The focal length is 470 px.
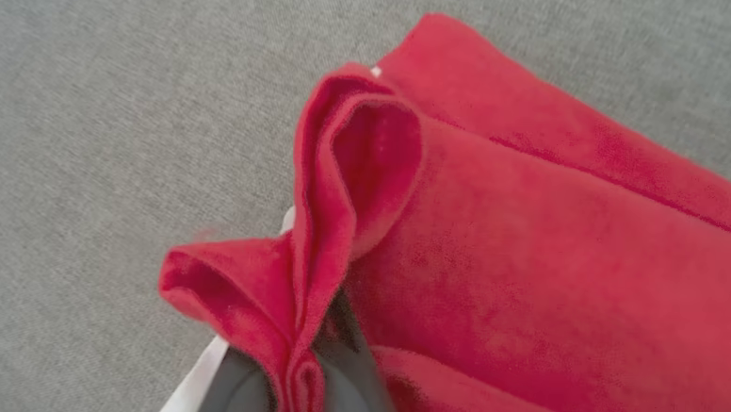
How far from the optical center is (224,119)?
0.155m

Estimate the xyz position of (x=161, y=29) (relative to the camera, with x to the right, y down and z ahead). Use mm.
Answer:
(-78, -68, 172)

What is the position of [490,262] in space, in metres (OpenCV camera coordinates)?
(0.030, 0.014, 0.120)

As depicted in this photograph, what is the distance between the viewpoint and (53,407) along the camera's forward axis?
0.143 m

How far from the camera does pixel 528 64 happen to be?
14.3 cm

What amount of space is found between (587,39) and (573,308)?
0.252 feet

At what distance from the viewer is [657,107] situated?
134mm

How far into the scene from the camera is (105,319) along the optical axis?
5.72 inches

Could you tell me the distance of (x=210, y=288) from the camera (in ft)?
0.272

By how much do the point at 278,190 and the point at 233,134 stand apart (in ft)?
0.089

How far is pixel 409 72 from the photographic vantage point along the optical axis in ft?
0.437

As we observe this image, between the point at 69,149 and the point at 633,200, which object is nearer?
the point at 633,200

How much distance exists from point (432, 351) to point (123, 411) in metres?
0.101

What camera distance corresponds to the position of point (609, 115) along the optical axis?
5.32 inches

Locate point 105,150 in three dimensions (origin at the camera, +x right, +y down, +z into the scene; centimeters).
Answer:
(-9.8, -2.1, 16.2)

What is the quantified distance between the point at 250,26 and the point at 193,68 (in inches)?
0.99

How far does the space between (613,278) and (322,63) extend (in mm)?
103

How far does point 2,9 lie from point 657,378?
0.926 feet

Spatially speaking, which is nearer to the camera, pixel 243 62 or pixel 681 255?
pixel 681 255

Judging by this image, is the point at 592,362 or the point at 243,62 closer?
the point at 592,362

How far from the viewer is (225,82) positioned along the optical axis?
0.159 m
